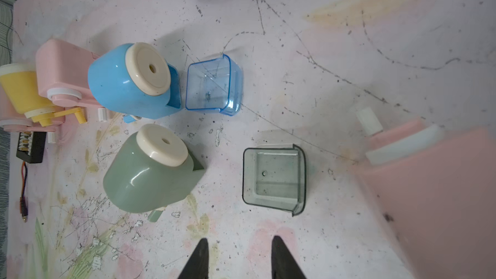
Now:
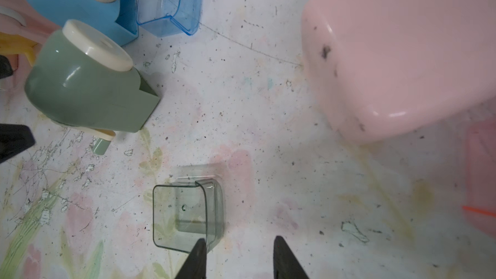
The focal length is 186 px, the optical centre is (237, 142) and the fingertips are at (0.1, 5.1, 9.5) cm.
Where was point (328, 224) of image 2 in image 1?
out of view
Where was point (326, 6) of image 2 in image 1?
[389, 184]
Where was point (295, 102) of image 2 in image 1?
[337, 190]
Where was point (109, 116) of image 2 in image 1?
[165, 198]
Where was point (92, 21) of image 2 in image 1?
[146, 107]
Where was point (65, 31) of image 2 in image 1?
[138, 141]
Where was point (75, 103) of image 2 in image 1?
[138, 195]
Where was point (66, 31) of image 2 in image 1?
[139, 140]
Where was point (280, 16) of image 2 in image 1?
[320, 108]
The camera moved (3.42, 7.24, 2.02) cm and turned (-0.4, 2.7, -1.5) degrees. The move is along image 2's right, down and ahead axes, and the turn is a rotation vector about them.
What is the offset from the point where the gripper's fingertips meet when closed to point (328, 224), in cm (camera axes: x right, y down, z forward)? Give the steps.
Same point in image 1: out of view, so can't triangulate
Depth ≈ 13.9 cm
Right of the camera ≈ 6.8 cm
Down from the camera ≈ 5.7 cm
Offset = (right, down, depth) - fingertips = (6.8, 5.7, 13.9) - (0.1, 5.1, 9.5) = (6.7, 0.6, 4.4) cm
Between the fingers? no
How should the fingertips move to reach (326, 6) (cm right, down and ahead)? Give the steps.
Same point in image 1: (389, 184)
Lens distortion: small
With the camera's turn undone = (389, 184) rotated by (0.4, -2.7, 1.5) degrees = (374, 185)
Disparity in y = 185 - 6 = 179 px
Pixels from centre = 185 - 142 = 43 px
Depth = (focal length * move down - pixels from centre * move ahead) / disparity = (186 * 7.24 - 43 * 2.02) / 179 = (1346.64 - 86.86) / 179 = 1259.78 / 179 = 7.0 cm
Right of the camera ≈ 3.4 cm
Down from the camera ≈ -4.8 cm
Offset = (right, down, depth) - fingertips = (3.4, -4.8, 7.0) - (0.1, 5.1, 9.5) = (3.3, -9.9, -2.5) cm
Between the fingers? no
